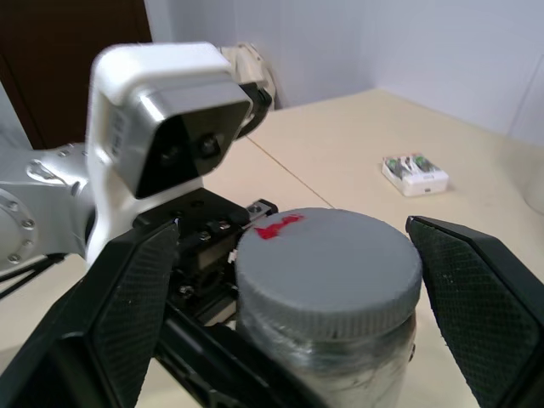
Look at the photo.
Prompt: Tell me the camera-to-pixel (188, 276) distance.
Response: 12.5 cm.

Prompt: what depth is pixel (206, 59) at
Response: 11.2 cm.

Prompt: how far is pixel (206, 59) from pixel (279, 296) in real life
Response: 8.1 cm.

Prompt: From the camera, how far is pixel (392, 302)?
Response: 8.0 cm.

